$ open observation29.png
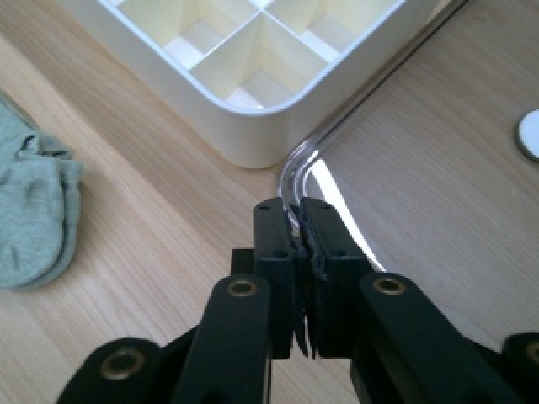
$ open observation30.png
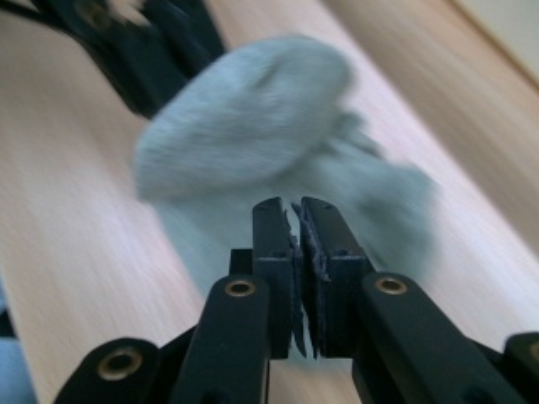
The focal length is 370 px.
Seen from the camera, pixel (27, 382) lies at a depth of 6.2 inches.
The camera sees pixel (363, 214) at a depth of 4.7 inches.
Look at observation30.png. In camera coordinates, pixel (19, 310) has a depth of 5.4 inches.
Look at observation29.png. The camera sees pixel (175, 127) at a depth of 8.8 inches.
